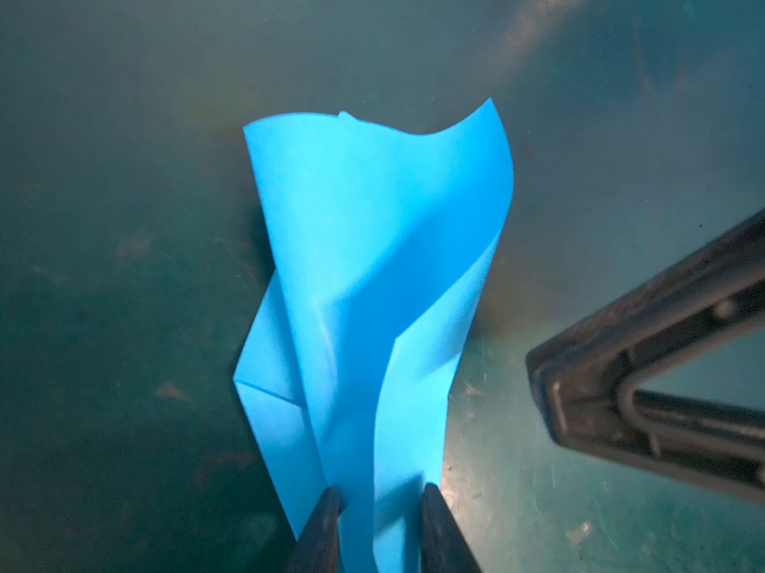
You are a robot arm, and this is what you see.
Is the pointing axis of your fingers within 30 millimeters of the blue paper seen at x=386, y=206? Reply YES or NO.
NO.

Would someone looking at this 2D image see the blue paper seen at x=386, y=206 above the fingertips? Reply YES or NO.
YES.

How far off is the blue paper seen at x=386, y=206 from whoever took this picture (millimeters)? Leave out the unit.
99

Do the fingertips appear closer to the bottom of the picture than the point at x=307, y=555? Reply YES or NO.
NO.

